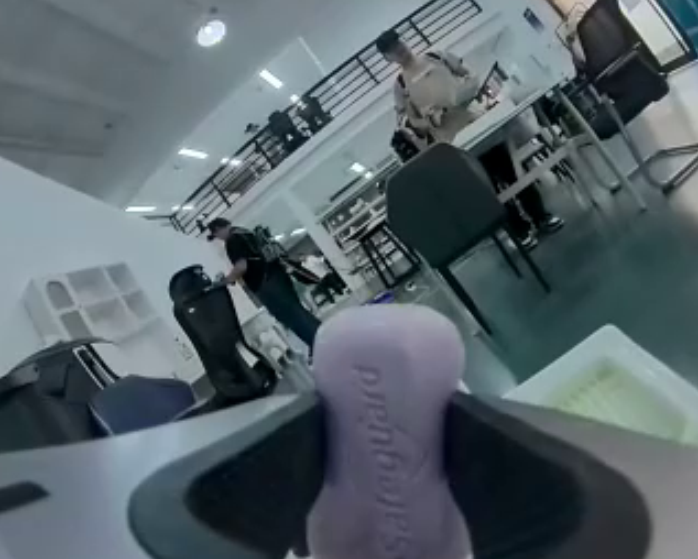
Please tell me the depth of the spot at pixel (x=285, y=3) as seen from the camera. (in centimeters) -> The depth is 465.1 cm.
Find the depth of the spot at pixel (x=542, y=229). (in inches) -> I'd say 70.9 in.
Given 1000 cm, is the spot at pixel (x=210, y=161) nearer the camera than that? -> yes
